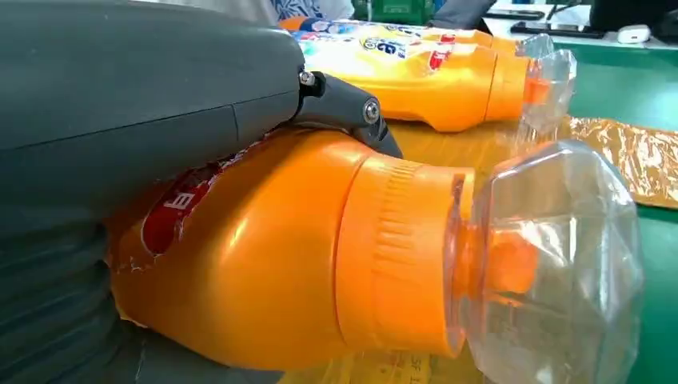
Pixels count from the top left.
Query: Let me know how far beyond point column 661, row 249 point column 648, row 186 sits along the viewing direction. Report lengths in cm. Roughly is fine.
Result: Roughly 3 centimetres.
Query: How far is point column 661, row 190 from where the picture was taken (cm)? Roughly is fine.
Result: Close to 22 centimetres.
Query: Compute the depth of point column 649, row 232 in camera coordinates. Report lengths in cm. Roughly is fine.
Result: It's roughly 20 centimetres from the lens.
